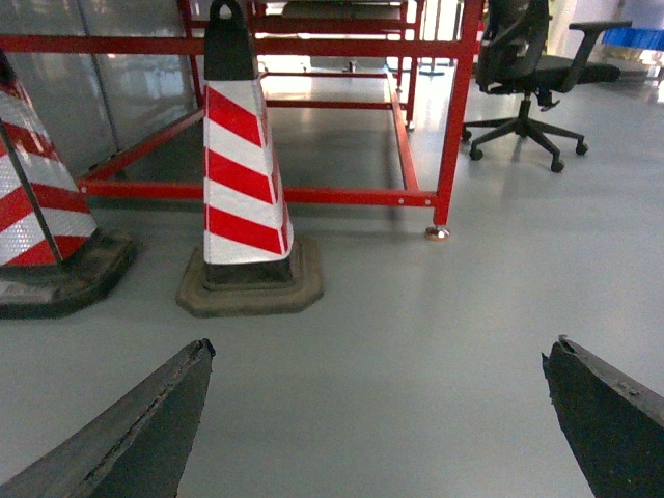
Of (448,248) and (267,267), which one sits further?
(448,248)

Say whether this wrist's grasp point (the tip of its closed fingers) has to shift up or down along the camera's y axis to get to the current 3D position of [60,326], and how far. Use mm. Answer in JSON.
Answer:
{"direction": "down", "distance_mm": 141}

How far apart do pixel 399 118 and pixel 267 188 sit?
1446mm

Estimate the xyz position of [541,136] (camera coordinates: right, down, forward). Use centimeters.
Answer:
(99.4, -60.1, 204.6)

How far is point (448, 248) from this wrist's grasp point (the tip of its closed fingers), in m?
1.258

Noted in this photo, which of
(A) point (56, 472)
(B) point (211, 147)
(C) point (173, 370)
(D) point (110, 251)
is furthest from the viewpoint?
(D) point (110, 251)

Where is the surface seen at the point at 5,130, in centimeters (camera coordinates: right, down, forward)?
(-72.0, -27.5, 89.0)

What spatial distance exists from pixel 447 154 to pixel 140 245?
3.246 feet

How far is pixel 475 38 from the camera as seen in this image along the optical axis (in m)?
1.029

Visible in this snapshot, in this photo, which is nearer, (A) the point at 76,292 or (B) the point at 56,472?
(B) the point at 56,472

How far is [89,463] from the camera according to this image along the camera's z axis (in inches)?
2.55

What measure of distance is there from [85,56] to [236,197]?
1.164 metres

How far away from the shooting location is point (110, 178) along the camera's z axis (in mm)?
1657

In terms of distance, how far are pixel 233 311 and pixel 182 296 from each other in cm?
14.5

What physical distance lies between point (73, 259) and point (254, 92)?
640 mm

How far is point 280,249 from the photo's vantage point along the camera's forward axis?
3.386ft

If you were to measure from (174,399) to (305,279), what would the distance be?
3.357 feet

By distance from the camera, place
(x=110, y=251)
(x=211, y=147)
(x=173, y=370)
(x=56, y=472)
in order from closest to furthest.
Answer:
(x=56, y=472), (x=173, y=370), (x=211, y=147), (x=110, y=251)

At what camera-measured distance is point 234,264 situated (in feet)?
3.389

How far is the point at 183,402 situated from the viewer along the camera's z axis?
0.284 feet

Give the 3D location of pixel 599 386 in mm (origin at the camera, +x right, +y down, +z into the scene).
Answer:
(50, 25, 80)

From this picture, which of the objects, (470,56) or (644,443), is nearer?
(644,443)

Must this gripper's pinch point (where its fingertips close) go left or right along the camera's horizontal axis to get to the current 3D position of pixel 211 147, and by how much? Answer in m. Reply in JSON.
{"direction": "left", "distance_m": 0.294}

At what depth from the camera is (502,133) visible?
82.57 inches

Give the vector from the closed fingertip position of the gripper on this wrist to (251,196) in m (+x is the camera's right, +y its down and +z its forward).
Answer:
(-0.215, -0.166, 0.867)

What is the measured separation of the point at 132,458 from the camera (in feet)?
0.236

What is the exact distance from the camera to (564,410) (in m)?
0.093
